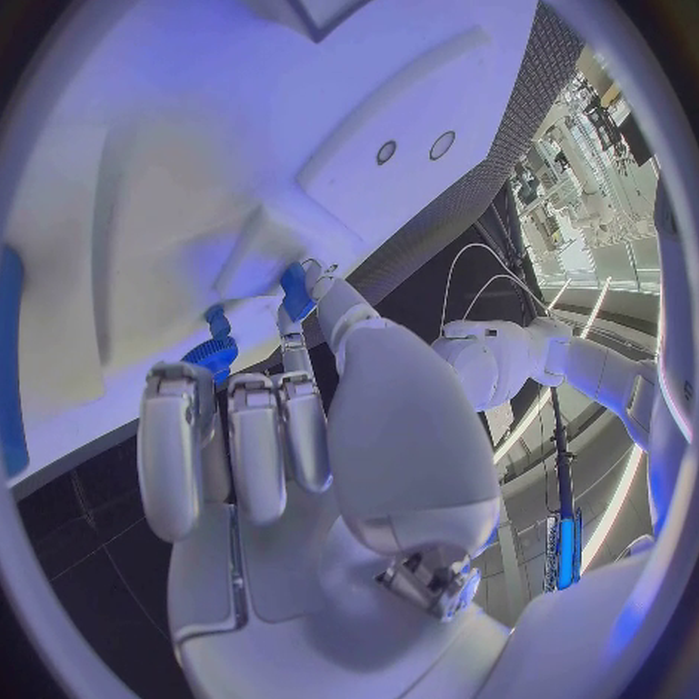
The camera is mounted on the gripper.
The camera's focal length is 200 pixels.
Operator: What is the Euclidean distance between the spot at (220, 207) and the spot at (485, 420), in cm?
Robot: 127.8
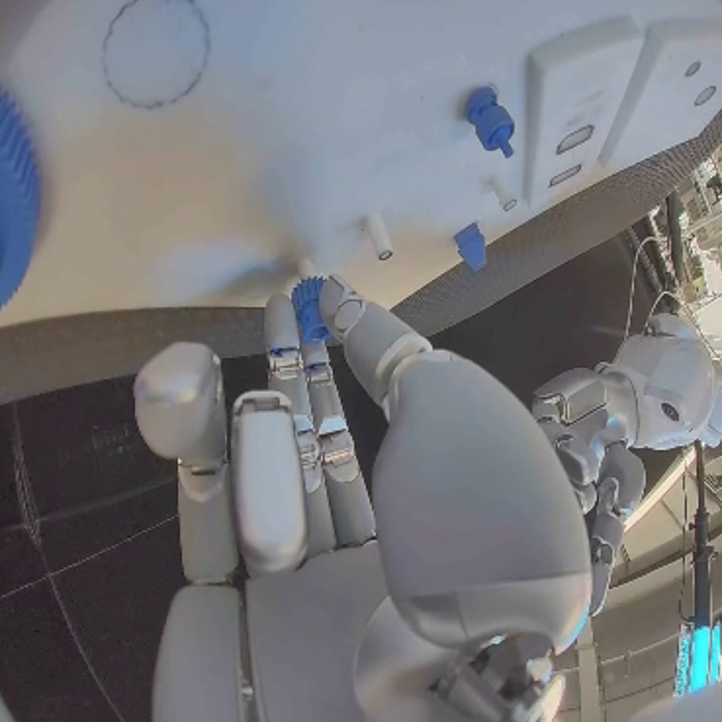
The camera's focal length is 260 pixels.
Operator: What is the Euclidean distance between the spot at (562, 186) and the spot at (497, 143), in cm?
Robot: 12.0
